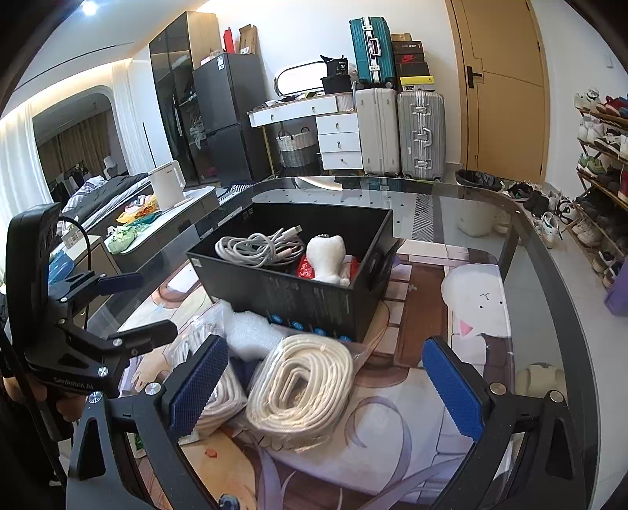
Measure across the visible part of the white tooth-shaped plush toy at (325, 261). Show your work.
True size ≈ 3.2 cm
Opposite edges: (309, 263), (344, 259)
Apparent size = sqrt((344 - 309)^2 + (263 - 259)^2) = 35 px
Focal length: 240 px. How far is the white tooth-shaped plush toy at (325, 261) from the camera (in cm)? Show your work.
Depth = focal length * true size / apparent size = 240 * 3.2 / 35 = 21.9 cm
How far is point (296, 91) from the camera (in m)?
1.821
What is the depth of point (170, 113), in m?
1.946
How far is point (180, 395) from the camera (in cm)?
6.3
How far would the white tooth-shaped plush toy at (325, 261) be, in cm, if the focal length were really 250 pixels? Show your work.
Depth = focal length * true size / apparent size = 250 * 3.2 / 35 = 22.9 cm
